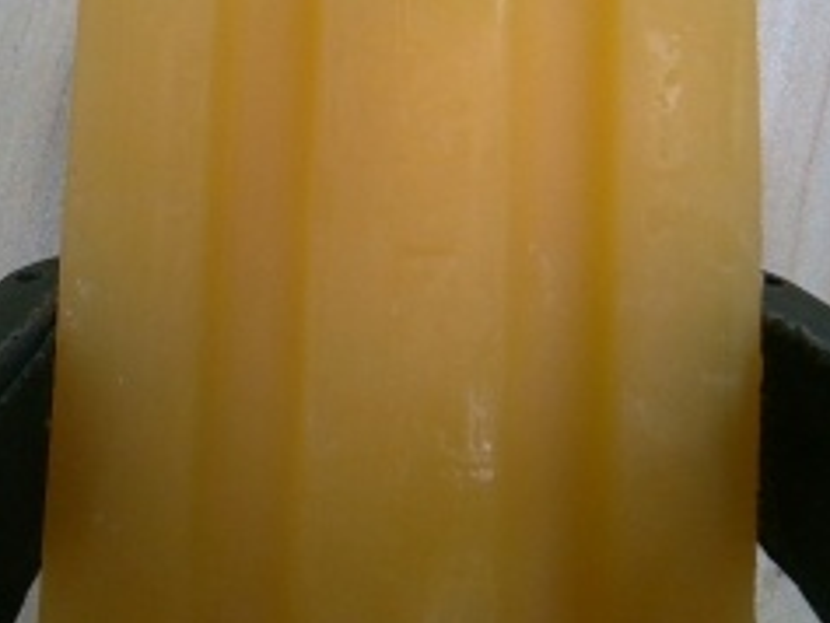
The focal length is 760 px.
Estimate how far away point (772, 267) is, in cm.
10.6
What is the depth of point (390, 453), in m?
0.066
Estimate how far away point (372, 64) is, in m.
0.067
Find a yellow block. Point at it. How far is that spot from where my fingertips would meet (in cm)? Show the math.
Where the fingertips would meet: pixel (383, 299), depth ≈ 11.4 cm
Yellow block: pixel (400, 302), depth ≈ 6.6 cm
Ahead = object depth - fingertip depth = 6.6 - 11.4 = -4.8 cm
Right of the fingertips ≈ -0.2 cm
Down from the fingertips ≈ -0.3 cm
Straight-line distance = √(ahead² + right² + down²) = √((-4.8)² + (-0.2)² + (-0.3)²) = 4.8 cm
